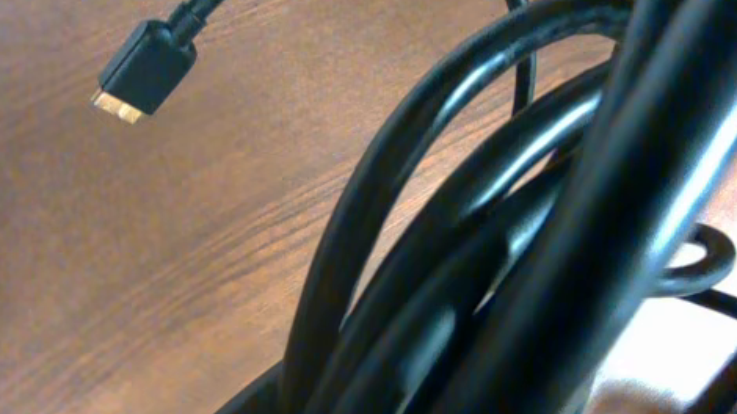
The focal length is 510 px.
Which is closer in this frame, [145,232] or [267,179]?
[145,232]

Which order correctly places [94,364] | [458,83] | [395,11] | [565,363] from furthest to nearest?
[395,11]
[94,364]
[458,83]
[565,363]

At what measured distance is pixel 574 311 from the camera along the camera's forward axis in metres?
0.05

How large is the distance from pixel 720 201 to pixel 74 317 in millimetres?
593

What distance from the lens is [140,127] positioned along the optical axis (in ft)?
1.17

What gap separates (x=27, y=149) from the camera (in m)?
0.33

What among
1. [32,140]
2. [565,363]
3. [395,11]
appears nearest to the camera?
[565,363]

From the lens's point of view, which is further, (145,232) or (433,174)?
(433,174)

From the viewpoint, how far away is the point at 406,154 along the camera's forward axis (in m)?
0.08

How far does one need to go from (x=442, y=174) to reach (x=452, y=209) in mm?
365

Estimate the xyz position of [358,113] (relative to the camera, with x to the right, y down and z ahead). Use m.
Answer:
(-0.009, -0.075, 0.421)

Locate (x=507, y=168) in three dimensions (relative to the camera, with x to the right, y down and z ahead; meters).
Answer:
(0.020, -0.005, 0.075)

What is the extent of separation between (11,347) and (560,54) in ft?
1.70

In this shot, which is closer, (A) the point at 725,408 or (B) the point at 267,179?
(B) the point at 267,179

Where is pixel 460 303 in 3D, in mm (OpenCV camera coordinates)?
(12, 12, 65)

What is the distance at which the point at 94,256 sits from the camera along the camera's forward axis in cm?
32.5

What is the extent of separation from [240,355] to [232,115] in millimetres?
177

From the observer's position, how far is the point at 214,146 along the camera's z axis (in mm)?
372

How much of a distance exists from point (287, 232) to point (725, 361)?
42.6 centimetres

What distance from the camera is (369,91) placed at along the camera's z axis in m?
0.43

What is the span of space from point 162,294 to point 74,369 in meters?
0.07

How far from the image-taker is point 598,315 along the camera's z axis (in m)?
0.05

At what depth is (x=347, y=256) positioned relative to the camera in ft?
0.26
